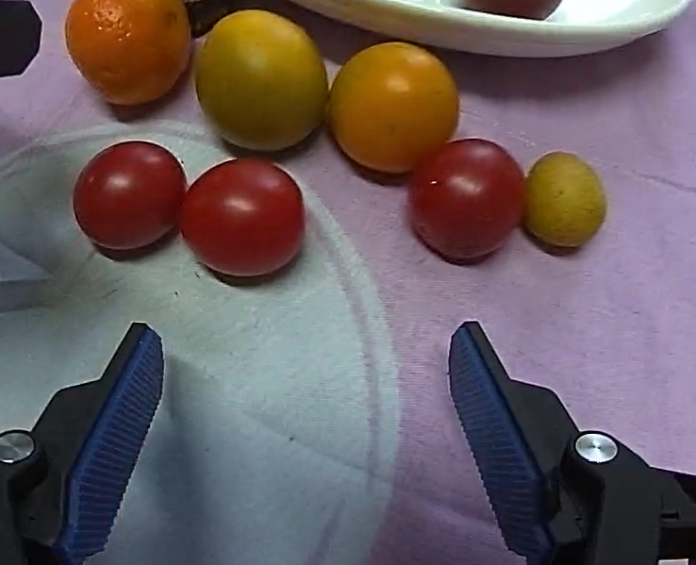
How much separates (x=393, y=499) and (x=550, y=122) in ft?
0.444

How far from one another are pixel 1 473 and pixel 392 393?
0.302 feet

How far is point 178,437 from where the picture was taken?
0.130 m

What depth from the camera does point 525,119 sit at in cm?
18.9

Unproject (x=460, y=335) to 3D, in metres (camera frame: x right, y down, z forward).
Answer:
(0.024, 0.011, 0.121)

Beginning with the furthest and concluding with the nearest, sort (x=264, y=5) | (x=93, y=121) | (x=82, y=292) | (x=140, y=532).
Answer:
(x=264, y=5), (x=93, y=121), (x=82, y=292), (x=140, y=532)

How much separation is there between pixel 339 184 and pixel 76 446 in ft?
0.360

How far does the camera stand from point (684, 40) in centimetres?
22.3

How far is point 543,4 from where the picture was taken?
0.176 meters

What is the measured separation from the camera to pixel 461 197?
14.3cm

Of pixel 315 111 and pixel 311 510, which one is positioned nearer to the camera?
pixel 311 510

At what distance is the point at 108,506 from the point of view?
84 millimetres

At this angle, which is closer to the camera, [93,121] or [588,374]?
[588,374]

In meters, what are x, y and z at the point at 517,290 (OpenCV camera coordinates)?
(0.047, 0.003, 0.157)

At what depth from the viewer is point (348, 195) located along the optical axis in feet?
0.543

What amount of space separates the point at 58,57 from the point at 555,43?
0.176m

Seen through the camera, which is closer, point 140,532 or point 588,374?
point 140,532

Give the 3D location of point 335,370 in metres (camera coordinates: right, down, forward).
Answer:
(-0.003, 0.022, 0.142)

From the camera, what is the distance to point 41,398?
12.8 cm

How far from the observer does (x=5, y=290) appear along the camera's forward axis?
0.457ft

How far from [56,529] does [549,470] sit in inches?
2.74

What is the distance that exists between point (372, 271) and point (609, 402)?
0.074 meters

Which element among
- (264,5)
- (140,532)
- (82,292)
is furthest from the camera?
(264,5)
